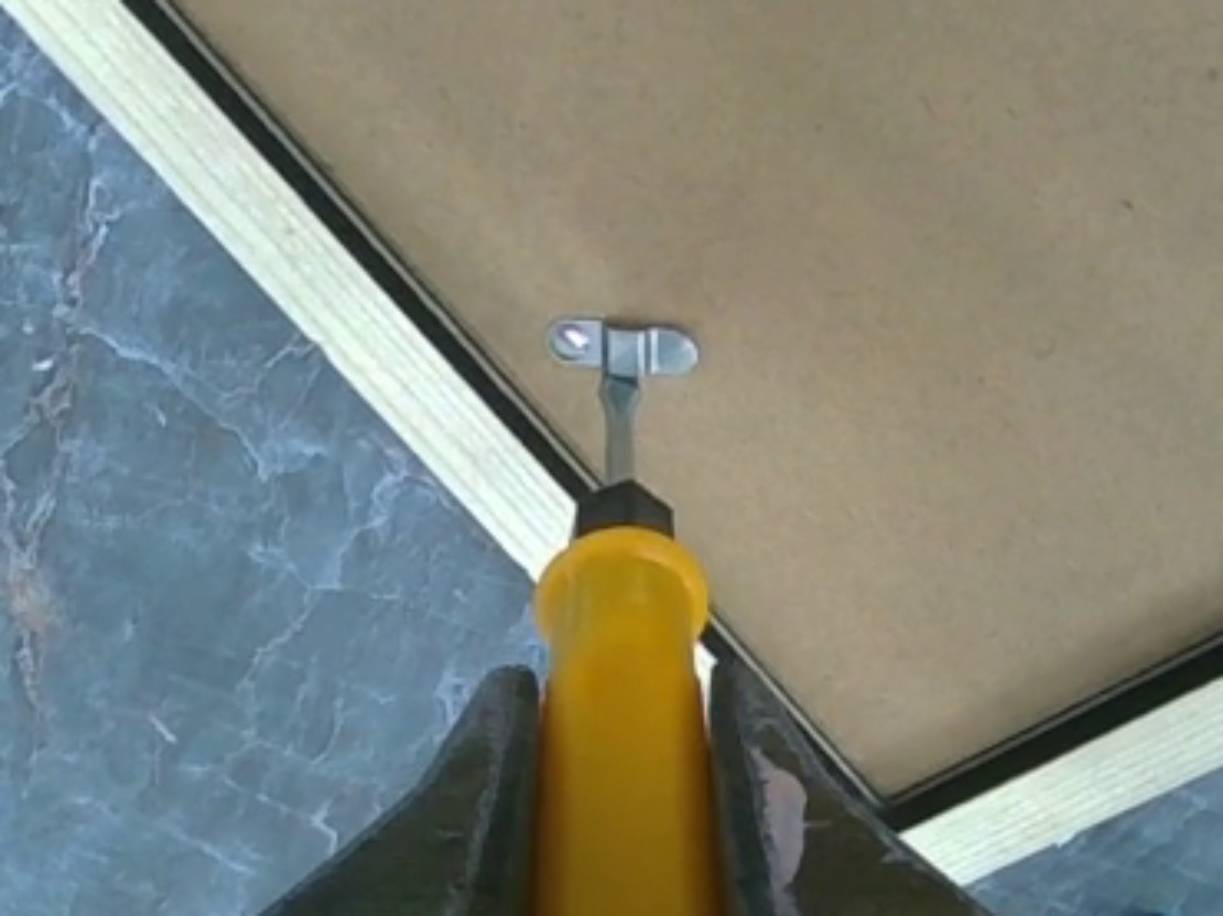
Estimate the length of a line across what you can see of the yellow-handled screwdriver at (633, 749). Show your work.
Actual size ≈ 1.4 cm
Endpoints: (543, 749), (709, 749)
Size in pixels = 709 − 543 = 166 px
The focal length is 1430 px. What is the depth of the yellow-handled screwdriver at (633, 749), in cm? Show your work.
Depth = focal length × actual size / size in pixels = 1430 × 1.4 / 166 = 12.1 cm
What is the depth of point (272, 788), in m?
0.288
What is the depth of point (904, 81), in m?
0.192
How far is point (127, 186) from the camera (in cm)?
22.8
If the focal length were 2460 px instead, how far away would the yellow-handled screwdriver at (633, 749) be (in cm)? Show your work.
Depth = focal length × actual size / size in pixels = 2460 × 1.4 / 166 = 20.7 cm
